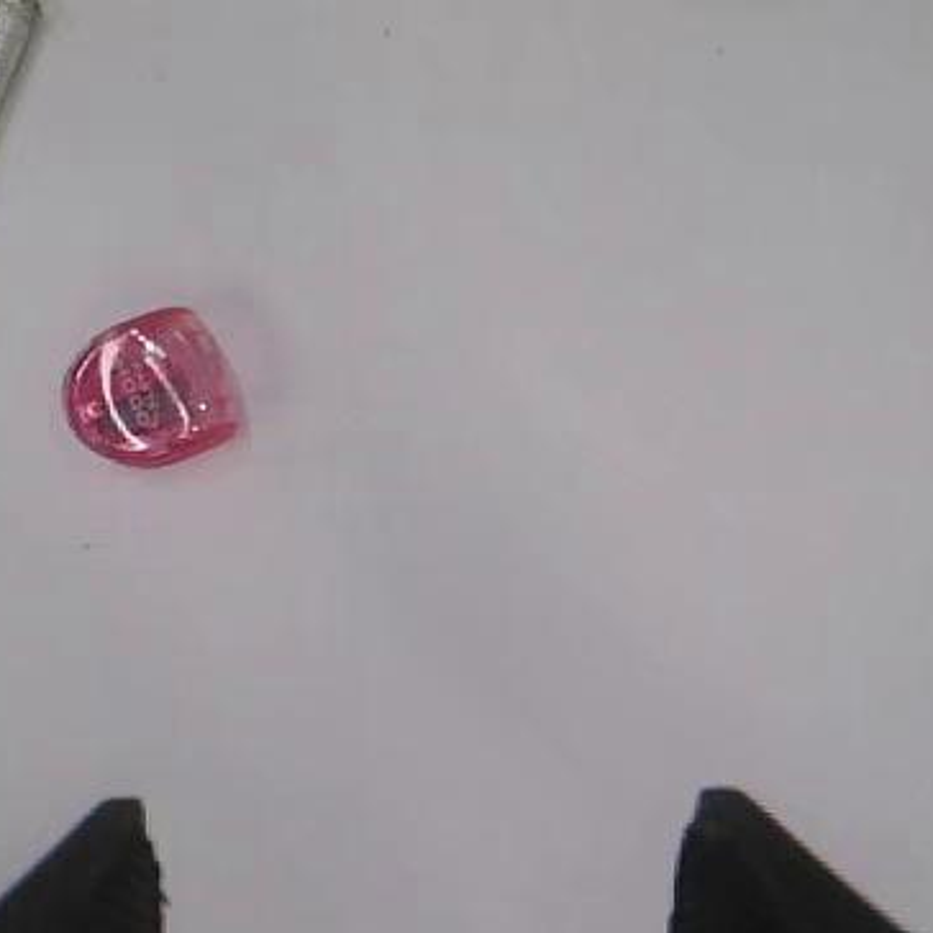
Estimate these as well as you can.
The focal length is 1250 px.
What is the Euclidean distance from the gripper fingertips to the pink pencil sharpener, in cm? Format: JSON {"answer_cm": 21.8}
